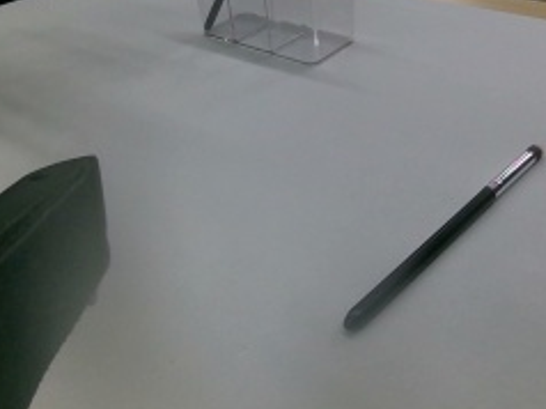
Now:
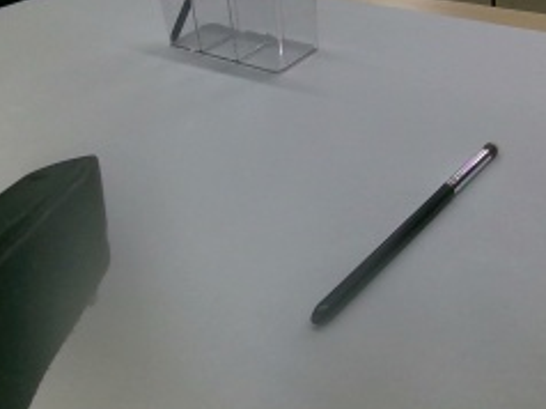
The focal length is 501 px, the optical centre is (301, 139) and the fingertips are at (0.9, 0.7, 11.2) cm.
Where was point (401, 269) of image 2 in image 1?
[438, 275]
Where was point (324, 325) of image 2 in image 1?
[357, 330]
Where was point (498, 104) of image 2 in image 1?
[542, 104]
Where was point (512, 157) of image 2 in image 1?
out of view
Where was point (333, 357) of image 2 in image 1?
[363, 362]
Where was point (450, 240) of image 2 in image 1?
[490, 246]
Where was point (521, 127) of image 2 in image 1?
out of view
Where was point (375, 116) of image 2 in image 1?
[412, 112]
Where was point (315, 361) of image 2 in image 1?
[345, 366]
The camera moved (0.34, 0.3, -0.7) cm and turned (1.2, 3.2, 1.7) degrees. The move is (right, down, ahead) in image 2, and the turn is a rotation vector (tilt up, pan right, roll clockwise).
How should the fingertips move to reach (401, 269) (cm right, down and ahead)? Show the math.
In image 1: (438, 275)
Lens distortion: small
Without the rotation = (438, 275) rotated by (-1.2, -3.2, -1.7) degrees = (413, 281)
Parallax in x = 413 - 401 = 12 px
Pixels from centre = 413 - 301 = 112 px
Depth = (focal length * move right - pixels from centre * move ahead) / parallax = (501 * 0.34 - 112 * (-0.7)) / 12 = (170.34 - (-78.4)) / 12 = 248.74 / 12 = 20.7 cm
Right of the camera = (x - centre x) * depth / focal length = (401 - 301) * 20.7 / 501 = 4.1 cm
Down from the camera = (y - centre y) * depth / focal length = (269 - 139) * 20.7 / 501 = 5.4 cm
Offset = (right, down, depth) - fingertips = (4.1, 5.4, 20.7) - (0.9, 0.7, 11.2) = (3.2, 4.7, 9.5) cm
Between the fingers? no
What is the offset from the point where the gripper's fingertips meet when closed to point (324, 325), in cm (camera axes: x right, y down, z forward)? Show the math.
In image 1: (357, 330)
Lens distortion: small
Without the rotation = (357, 330) rotated by (-1.2, -3.2, -1.7) degrees = (335, 340)
Parallax in y = 340 - 325 = 15 px
Pixels from centre = 340 - 139 = 201 px
Depth = (focal length * move down - pixels from centre * move ahead) / parallax = (501 * 0.3 - 201 * (-0.7)) / 15 = (150.3 - (-140.7)) / 15 = 291 / 15 = 19.4 cm
Right of the camera = (x - centre x) * depth / focal length = (324 - 301) * 19.4 / 501 = 0.9 cm
Down from the camera = (y - centre y) * depth / focal length = (325 - 139) * 19.4 / 501 = 7.2 cm
Offset = (right, down, depth) - fingertips = (0.9, 7.2, 19.4) - (0.9, 0.7, 11.2) = (0.0, 6.5, 8.2) cm
Between the fingers? no
